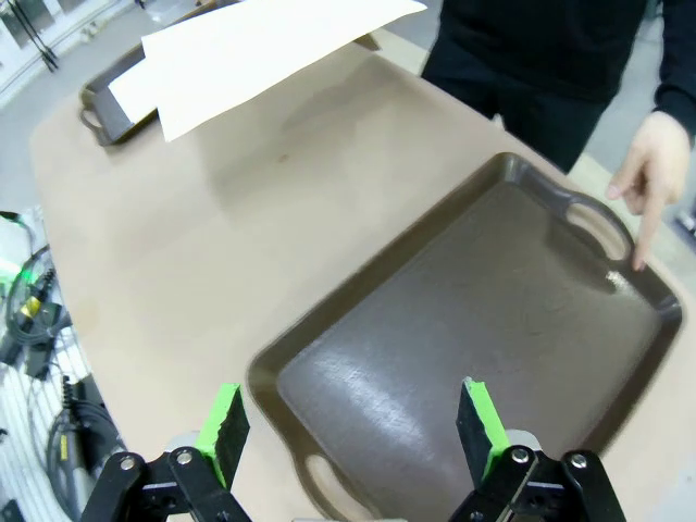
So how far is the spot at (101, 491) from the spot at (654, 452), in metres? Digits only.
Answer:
0.409
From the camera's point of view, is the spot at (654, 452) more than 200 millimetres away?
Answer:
Yep
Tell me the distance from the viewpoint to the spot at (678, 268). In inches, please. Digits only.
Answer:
43.4
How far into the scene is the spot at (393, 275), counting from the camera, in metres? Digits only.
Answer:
0.401
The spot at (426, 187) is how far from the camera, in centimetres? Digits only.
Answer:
43.8
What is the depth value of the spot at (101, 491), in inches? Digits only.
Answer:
2.9
